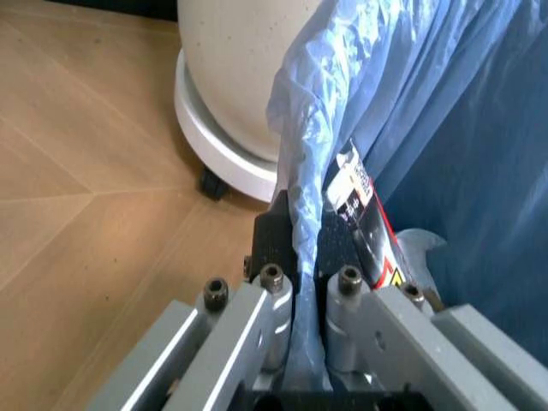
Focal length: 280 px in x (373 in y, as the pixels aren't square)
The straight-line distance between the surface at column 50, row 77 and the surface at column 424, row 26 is sixty-five centimetres.
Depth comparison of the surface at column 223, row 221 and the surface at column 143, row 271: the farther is the surface at column 223, row 221.
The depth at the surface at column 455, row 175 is twenty centimetres.
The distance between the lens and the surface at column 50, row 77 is fifty-three centimetres.
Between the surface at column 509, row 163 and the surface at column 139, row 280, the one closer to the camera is the surface at column 509, row 163.
